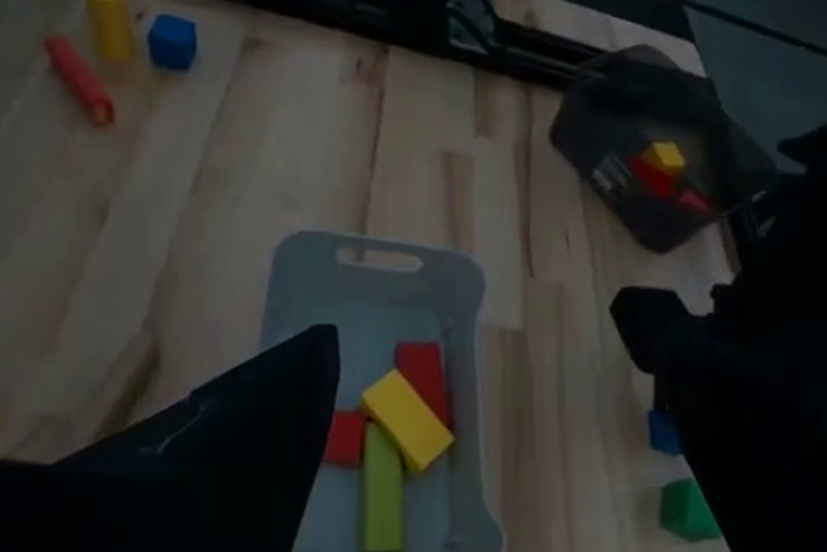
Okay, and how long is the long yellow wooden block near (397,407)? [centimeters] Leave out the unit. 5.8
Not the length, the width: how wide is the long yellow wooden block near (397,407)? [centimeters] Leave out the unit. 2.8
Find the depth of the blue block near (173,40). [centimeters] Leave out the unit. 46.4
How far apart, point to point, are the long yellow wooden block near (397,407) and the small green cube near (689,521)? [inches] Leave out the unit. 8.6
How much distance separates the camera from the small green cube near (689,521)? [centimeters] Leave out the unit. 38.5
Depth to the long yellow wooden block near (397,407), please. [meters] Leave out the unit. 0.355
